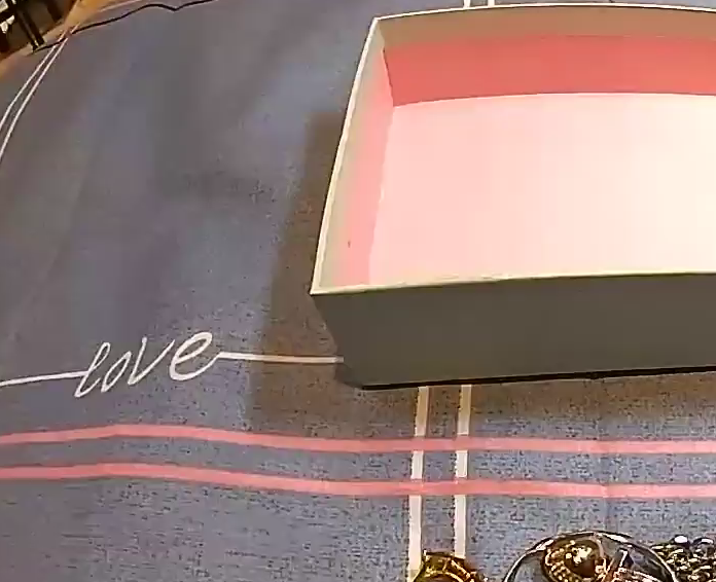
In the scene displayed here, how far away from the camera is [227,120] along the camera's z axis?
30.9cm

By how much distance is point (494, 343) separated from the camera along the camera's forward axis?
0.575ft

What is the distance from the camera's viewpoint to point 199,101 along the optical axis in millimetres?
328

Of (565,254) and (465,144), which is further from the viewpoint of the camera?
(465,144)

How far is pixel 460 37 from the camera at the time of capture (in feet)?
0.833

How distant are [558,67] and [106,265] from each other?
0.215 meters

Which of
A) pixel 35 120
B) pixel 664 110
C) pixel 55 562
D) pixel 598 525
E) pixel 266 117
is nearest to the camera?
pixel 598 525

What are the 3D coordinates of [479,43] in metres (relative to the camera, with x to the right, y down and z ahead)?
(0.046, -0.108, 0.255)

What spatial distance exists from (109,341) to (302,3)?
241 millimetres

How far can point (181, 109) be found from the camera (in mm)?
328

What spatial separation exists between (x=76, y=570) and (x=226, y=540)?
5.9 cm

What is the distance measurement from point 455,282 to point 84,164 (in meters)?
0.260

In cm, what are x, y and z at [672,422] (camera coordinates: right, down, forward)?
(9.4, 3.8, 16.9)

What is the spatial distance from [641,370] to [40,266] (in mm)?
275

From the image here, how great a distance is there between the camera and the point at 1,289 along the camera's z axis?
29.3cm

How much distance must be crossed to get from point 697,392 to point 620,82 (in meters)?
0.155

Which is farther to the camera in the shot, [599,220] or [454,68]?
[454,68]

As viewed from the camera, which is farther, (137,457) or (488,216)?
(488,216)

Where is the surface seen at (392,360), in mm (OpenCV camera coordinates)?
(10, 21, 187)

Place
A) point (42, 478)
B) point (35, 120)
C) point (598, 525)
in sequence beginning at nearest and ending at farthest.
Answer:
point (598, 525), point (42, 478), point (35, 120)

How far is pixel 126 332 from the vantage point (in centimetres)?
24.2

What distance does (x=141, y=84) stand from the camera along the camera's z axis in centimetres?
35.6

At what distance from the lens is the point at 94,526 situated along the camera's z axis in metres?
0.192
